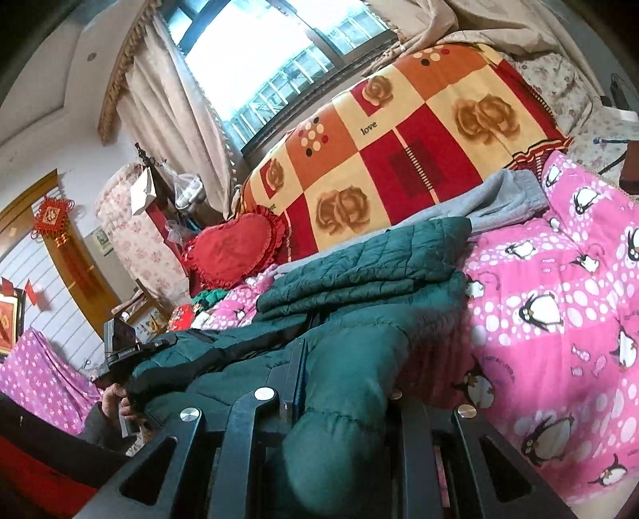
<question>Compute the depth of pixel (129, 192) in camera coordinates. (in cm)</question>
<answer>The camera is 135.2 cm from pixel (129, 192).</answer>
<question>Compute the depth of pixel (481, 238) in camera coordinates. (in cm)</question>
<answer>The camera is 38.5 cm from pixel (481, 238).</answer>
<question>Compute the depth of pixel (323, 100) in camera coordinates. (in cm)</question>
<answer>The camera is 91.8 cm from pixel (323, 100).</answer>
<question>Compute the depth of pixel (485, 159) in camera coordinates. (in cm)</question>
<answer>The camera is 44.1 cm from pixel (485, 159).</answer>
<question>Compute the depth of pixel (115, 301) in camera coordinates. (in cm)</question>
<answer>The camera is 157.4 cm from pixel (115, 301).</answer>
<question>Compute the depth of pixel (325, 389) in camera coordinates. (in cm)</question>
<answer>The camera is 8.3 cm from pixel (325, 389).</answer>
